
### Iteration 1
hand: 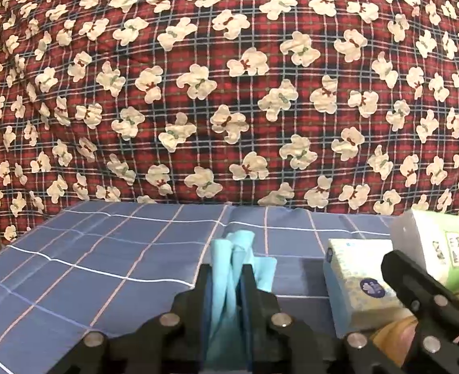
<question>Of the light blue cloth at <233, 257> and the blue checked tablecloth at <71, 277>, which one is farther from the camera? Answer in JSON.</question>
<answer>{"value": "blue checked tablecloth"}</answer>
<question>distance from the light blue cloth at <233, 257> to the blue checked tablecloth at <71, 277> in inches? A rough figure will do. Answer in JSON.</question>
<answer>{"value_in": 10}</answer>
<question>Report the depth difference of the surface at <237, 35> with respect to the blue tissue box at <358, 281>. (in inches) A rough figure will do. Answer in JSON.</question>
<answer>{"value_in": 8}</answer>
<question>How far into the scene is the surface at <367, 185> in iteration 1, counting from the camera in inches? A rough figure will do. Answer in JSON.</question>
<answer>{"value_in": 19}</answer>
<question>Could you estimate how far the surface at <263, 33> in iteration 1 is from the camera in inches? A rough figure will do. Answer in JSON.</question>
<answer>{"value_in": 16}</answer>

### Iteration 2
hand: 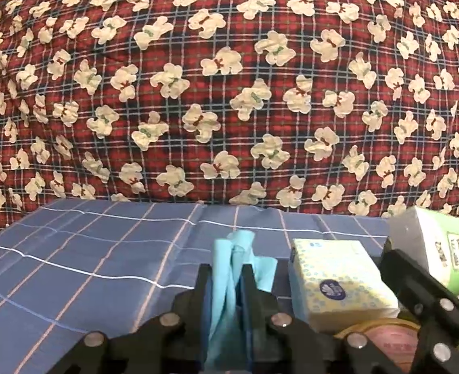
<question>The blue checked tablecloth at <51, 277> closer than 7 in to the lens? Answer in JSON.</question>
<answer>{"value": false}</answer>
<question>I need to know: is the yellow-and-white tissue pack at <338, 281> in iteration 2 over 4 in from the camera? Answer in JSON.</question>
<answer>{"value": true}</answer>
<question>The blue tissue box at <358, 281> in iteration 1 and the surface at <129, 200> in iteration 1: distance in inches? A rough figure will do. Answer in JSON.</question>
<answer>{"value_in": 20}</answer>
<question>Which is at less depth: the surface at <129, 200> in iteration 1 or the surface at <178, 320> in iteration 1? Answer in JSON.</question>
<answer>{"value": "surface at <178, 320> in iteration 1"}</answer>
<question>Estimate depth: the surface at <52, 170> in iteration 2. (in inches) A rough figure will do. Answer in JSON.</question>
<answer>{"value_in": 20}</answer>
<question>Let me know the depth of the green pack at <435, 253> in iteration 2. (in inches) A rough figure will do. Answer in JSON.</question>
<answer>{"value_in": 3}</answer>
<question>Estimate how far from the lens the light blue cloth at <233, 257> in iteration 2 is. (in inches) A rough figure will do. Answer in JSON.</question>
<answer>{"value_in": 4}</answer>
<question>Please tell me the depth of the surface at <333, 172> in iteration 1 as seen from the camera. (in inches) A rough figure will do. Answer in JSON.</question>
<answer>{"value_in": 19}</answer>
